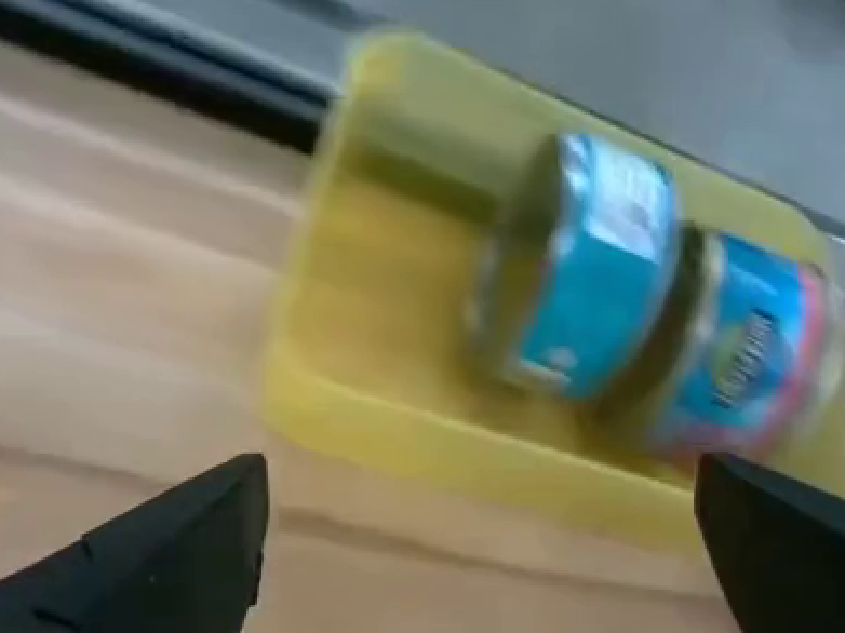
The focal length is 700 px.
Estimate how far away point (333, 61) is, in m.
0.294
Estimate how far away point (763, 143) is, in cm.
198.0
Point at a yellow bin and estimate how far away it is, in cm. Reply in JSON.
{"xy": [357, 329], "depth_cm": 24.8}
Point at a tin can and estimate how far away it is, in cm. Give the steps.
Position in the image: (578, 271)
Endpoints: (530, 388), (625, 149)
Apparent span = √((625 - 530)² + (388 - 149)²) = 257 px
Physical span ≈ 7.6 cm
Distance from the camera = focal length · physical span / apparent span = 700 · 7.6 / 257 = 20.7 cm
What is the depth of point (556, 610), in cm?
23.5
